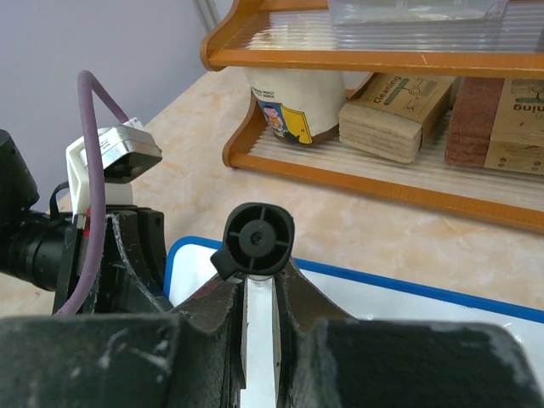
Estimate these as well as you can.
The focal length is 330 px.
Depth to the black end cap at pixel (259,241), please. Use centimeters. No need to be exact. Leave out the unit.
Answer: 9
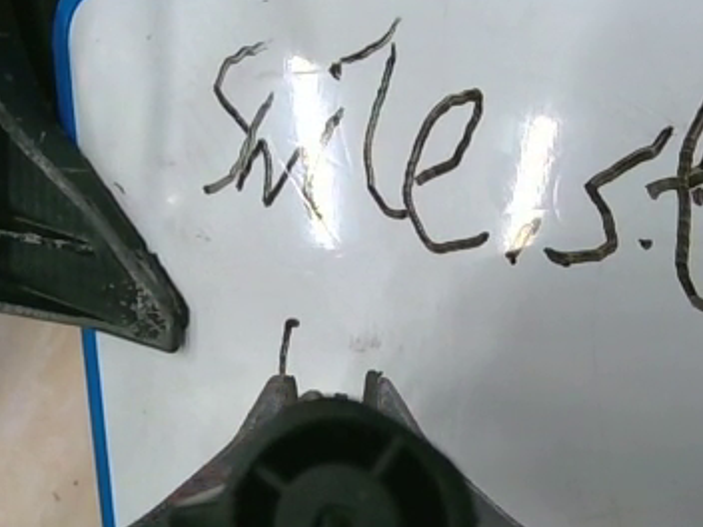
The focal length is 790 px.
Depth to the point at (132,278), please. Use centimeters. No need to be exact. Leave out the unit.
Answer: 22
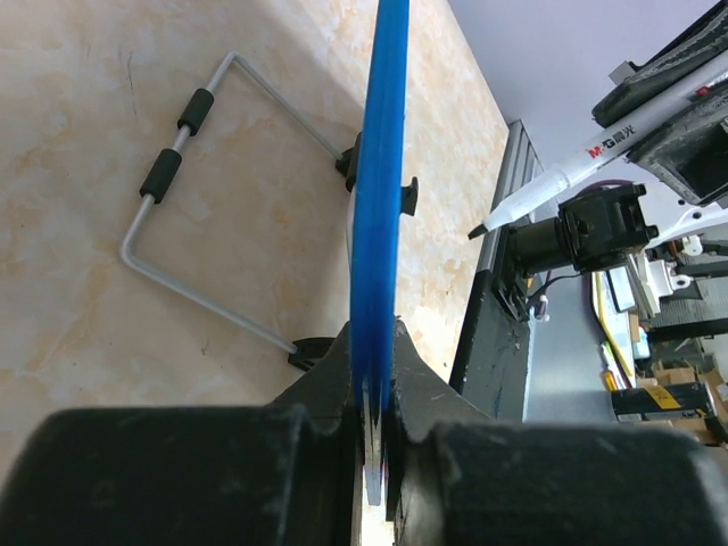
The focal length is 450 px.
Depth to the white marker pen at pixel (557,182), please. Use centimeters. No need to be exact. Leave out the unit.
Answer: 14
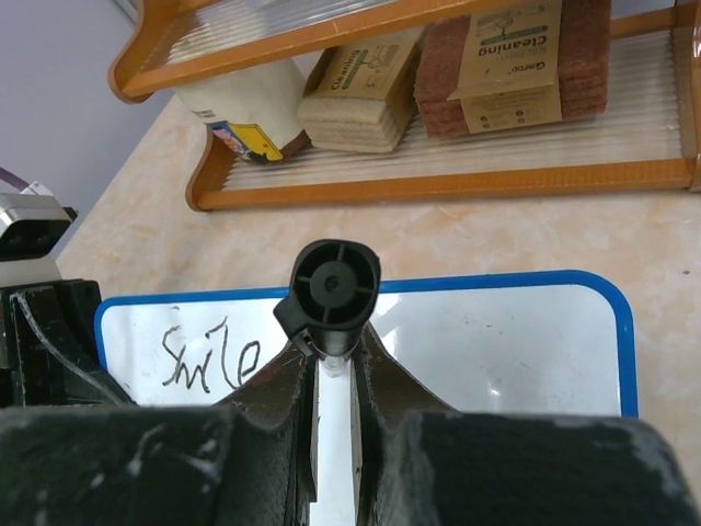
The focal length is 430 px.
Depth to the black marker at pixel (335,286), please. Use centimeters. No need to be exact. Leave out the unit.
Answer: 8
